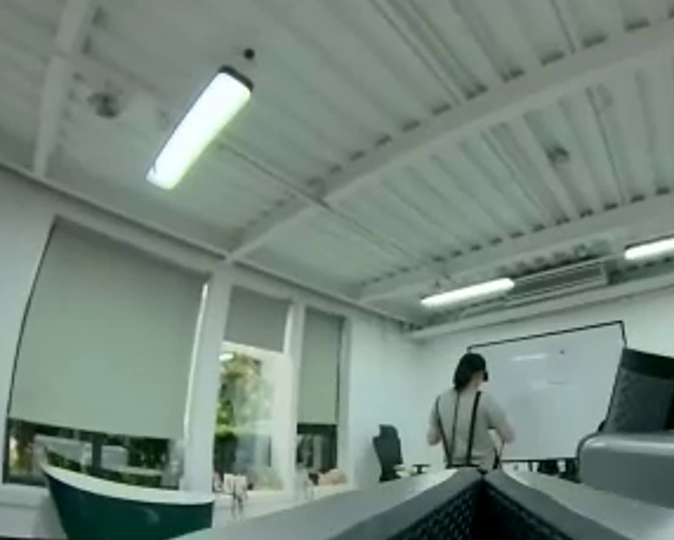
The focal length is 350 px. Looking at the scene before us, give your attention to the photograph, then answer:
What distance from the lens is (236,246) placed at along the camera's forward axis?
3.703 m

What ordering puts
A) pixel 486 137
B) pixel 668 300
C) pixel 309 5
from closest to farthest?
1. pixel 309 5
2. pixel 486 137
3. pixel 668 300

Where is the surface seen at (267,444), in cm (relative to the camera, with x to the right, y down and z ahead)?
(-82.7, 182.5, 375.6)

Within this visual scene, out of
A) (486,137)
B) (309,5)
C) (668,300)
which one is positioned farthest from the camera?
(668,300)

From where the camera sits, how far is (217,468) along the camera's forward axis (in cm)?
334.8

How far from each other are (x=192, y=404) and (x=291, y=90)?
276.4 cm

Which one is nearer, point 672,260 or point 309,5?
point 309,5

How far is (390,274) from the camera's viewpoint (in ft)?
14.179

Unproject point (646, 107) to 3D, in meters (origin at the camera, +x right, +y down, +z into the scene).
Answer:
(1.803, -1.095, 1.545)

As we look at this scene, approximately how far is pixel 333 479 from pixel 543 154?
13.195 ft

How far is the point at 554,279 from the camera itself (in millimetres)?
3461

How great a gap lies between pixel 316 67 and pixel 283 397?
3.243 m

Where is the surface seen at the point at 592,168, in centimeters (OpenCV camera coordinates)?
(182.9, -81.6, 214.1)

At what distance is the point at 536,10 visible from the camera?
132.5 cm

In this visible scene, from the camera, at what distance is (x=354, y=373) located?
456.5cm

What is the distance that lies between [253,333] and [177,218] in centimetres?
139.1

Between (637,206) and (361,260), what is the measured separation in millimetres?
2867

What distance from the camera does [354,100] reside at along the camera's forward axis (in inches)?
82.72

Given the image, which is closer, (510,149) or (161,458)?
(510,149)

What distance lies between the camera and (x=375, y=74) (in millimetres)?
1904

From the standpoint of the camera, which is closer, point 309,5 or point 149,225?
point 309,5

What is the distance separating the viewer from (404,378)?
501.1 centimetres

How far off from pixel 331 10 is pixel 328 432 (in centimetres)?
415.8
